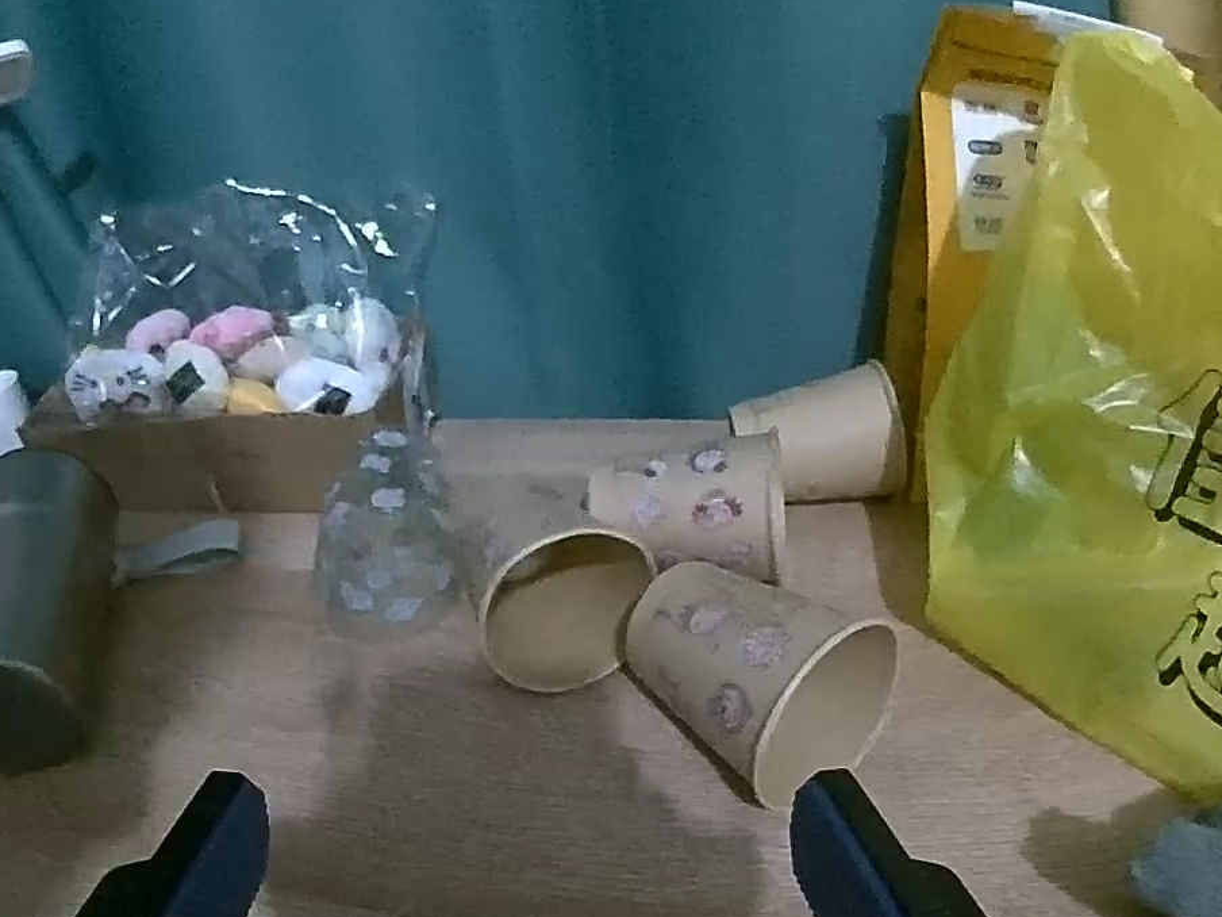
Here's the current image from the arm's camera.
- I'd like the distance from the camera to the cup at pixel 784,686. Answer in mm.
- around 240 mm
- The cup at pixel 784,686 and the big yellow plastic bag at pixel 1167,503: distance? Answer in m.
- around 0.168 m
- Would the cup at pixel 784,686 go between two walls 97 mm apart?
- yes
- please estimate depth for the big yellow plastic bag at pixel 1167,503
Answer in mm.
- around 241 mm
